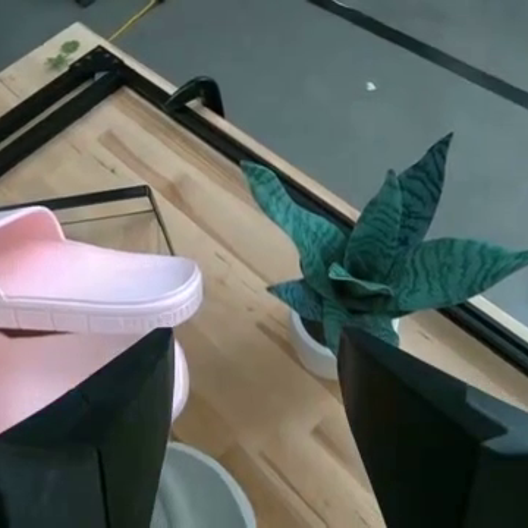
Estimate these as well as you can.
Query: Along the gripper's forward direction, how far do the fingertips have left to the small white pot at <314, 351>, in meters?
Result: about 0.271 m
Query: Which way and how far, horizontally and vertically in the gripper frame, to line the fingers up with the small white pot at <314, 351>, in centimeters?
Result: right: 7.5 cm, down: 16.4 cm
